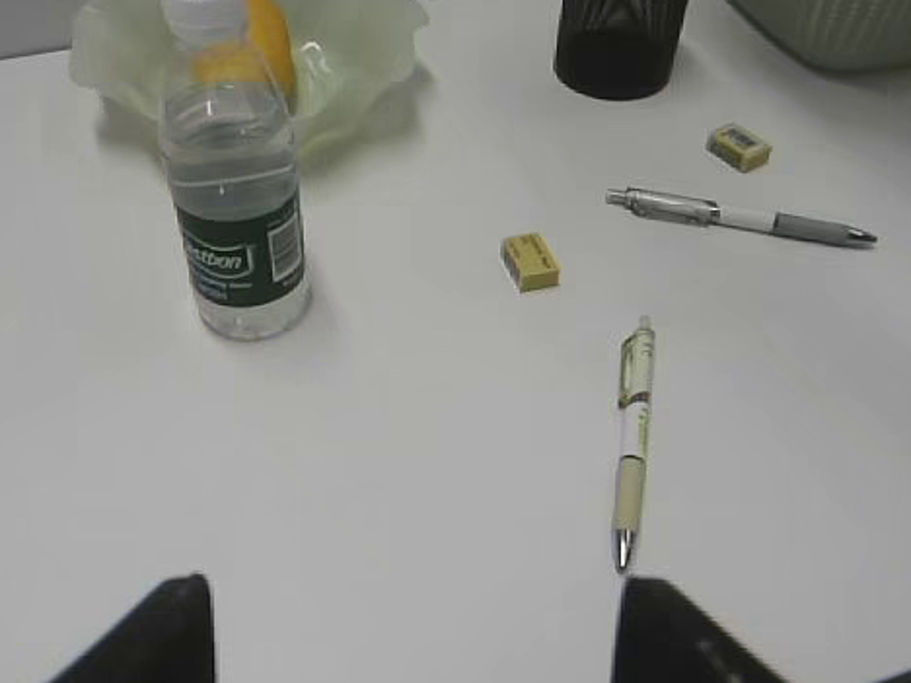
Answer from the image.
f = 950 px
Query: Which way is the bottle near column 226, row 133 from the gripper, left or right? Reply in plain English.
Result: To line up with the bottle near column 226, row 133, the gripper must shift left.
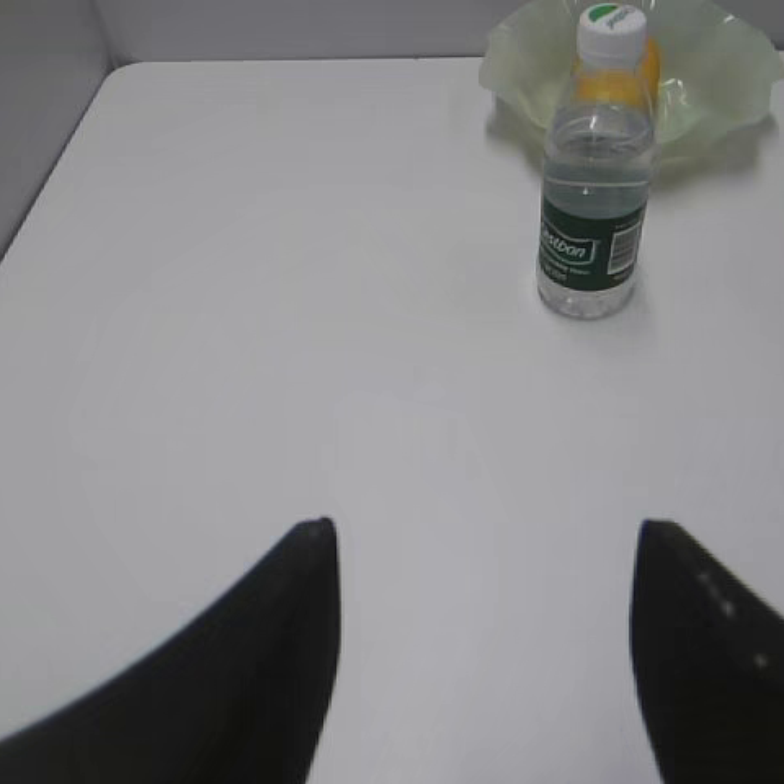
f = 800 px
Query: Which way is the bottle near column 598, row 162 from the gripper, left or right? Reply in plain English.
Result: To line up with the bottle near column 598, row 162, the gripper must shift right.
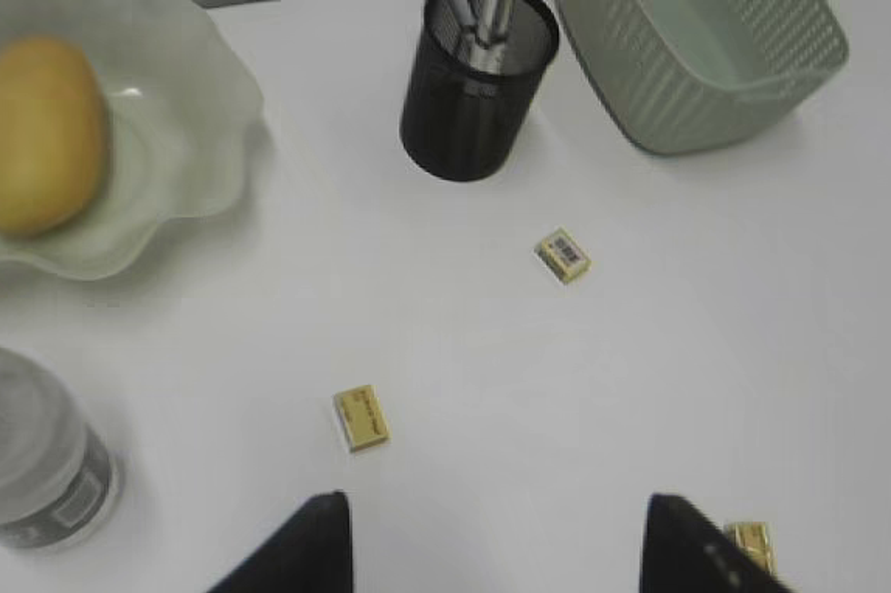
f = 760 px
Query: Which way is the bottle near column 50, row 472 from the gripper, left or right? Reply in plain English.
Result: To line up with the bottle near column 50, row 472, the gripper must shift left.
